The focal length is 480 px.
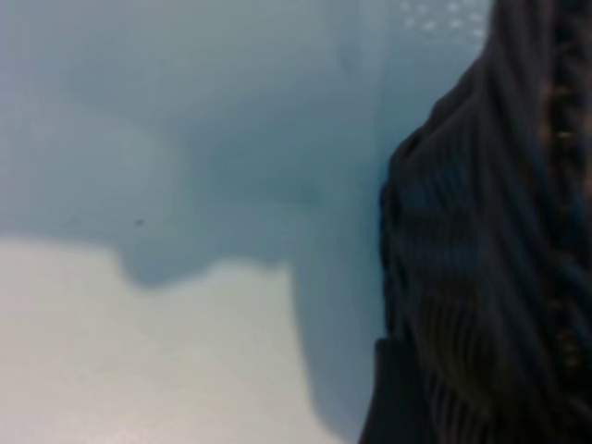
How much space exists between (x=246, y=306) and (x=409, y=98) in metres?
0.10

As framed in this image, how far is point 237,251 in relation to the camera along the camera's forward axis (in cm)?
17.6

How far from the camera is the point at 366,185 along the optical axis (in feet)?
0.60

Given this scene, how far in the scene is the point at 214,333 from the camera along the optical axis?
0.17 m

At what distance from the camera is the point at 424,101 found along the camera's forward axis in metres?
0.18

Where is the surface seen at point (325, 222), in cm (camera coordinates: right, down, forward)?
(0.9, 0.5, 18.2)

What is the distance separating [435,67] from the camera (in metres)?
0.18

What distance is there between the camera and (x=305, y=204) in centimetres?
18.0

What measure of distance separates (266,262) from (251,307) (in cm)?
1.8

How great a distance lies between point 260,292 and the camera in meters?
0.18

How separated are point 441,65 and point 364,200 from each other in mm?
60

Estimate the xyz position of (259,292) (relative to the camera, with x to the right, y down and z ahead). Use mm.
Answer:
(-16, 31, 178)

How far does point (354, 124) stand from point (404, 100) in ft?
0.07

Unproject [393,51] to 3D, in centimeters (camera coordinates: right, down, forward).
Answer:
(3.5, -6.0, 18.3)

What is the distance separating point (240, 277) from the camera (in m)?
0.18

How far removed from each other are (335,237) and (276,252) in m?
0.02

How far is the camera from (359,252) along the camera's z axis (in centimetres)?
18.5

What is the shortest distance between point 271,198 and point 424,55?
0.262 ft
